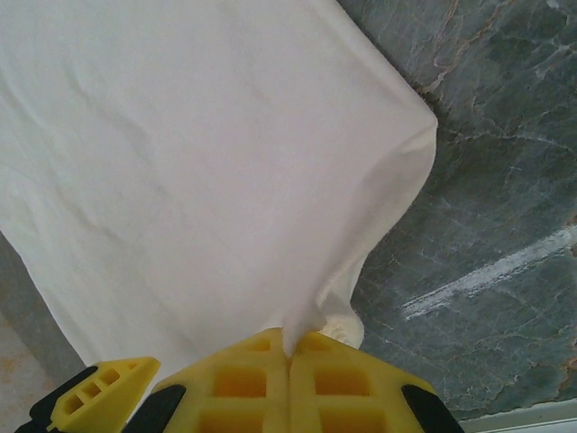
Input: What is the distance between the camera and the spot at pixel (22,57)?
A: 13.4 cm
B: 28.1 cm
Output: B
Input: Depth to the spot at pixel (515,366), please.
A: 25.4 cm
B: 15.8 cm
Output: B
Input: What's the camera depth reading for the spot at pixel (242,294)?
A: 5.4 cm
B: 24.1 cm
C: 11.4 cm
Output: B
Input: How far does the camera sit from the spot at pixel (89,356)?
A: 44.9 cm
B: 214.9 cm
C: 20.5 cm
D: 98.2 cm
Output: A
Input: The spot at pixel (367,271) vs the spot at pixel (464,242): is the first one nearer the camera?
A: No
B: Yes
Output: A
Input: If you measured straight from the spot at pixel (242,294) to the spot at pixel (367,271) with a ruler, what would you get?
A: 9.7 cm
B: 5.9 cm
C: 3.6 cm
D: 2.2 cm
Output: A
